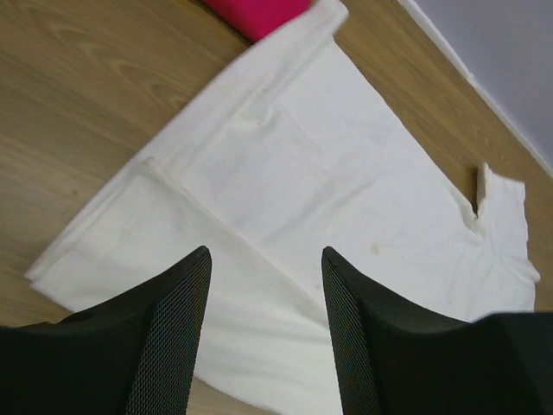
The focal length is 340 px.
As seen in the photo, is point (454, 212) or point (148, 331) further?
point (454, 212)

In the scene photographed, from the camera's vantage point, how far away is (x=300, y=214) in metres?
0.345

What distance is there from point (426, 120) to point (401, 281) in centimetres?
22.8

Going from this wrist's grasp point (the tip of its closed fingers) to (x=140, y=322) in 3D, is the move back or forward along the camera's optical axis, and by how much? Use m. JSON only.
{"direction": "back", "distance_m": 0.076}

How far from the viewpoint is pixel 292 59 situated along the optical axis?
0.337 meters

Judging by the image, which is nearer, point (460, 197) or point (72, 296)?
point (72, 296)

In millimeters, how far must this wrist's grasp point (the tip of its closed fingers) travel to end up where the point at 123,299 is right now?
70

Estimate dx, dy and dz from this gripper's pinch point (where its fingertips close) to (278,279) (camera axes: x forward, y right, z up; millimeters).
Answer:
(175, 6, -46)

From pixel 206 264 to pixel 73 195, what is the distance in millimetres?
166

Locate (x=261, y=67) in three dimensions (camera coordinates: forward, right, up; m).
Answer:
(0.322, -0.017, 0.138)

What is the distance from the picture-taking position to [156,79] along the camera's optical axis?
0.282 meters

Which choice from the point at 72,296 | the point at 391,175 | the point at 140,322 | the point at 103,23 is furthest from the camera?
the point at 391,175

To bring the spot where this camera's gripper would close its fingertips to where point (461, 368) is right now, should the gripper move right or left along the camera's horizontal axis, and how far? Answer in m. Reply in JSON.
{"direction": "right", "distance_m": 0.029}

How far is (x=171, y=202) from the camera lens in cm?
28.0

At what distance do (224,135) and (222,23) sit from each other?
109 millimetres

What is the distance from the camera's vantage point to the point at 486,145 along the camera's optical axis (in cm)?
55.2

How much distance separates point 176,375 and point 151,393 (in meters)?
0.019

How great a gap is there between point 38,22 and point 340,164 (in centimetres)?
29.1

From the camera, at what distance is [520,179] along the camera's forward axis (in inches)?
23.82

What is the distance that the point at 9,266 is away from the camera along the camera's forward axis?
221 millimetres

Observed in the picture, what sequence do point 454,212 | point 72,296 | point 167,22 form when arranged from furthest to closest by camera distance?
1. point 454,212
2. point 167,22
3. point 72,296

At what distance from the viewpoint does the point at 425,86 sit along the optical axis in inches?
18.87

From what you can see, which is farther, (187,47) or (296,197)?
(296,197)

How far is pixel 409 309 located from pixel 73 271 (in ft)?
0.786

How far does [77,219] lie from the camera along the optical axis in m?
0.244

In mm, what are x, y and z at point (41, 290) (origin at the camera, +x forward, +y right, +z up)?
(229, -162, -54)

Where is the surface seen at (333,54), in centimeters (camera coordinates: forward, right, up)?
(38.9, 6.3, 18.1)
